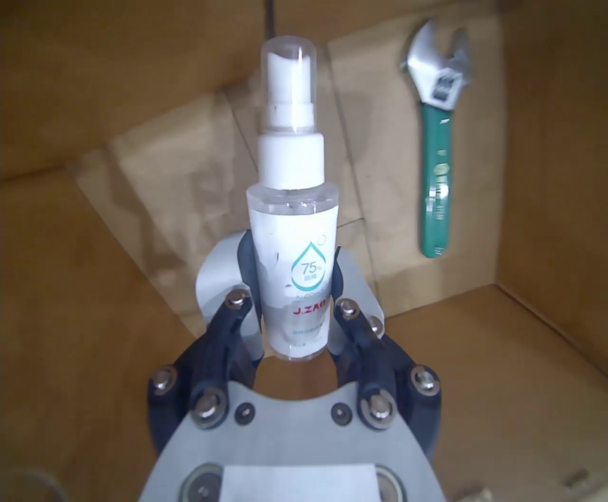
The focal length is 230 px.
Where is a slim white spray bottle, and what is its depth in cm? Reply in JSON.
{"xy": [292, 204], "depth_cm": 8.7}
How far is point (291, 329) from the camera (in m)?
0.118
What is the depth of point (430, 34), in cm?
11.7
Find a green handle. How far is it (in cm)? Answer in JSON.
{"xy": [435, 120], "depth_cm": 13.8}
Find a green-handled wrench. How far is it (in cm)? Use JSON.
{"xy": [440, 79], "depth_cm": 12.6}
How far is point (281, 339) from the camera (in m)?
0.125
